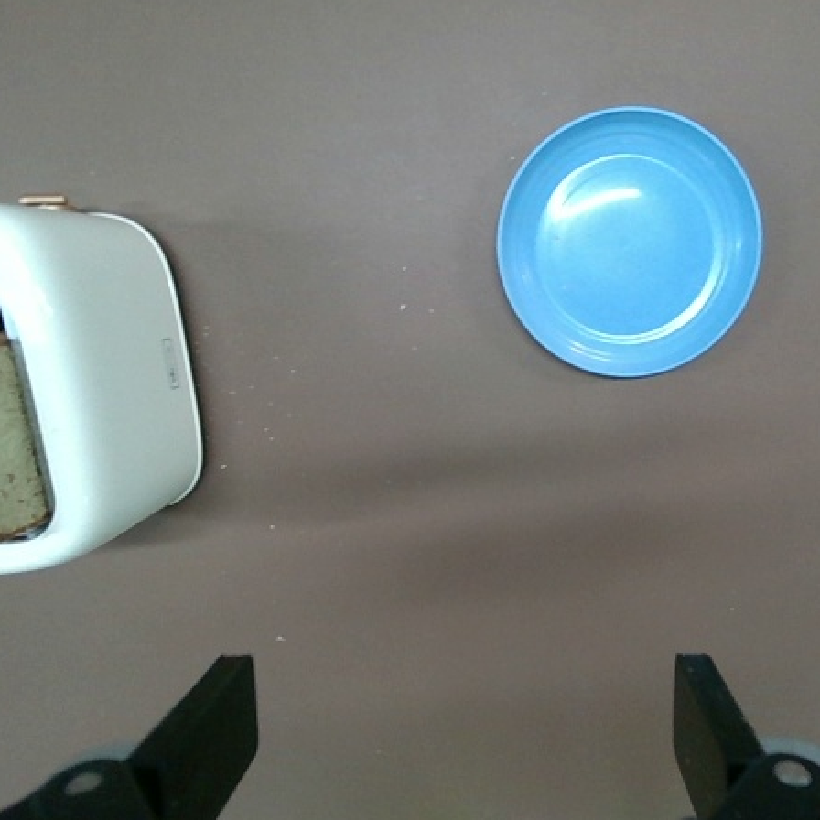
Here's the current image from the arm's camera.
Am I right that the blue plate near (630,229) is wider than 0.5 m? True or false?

False

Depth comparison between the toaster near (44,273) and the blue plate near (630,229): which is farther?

The blue plate

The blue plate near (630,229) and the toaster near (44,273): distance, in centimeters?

Approximately 39.1 cm

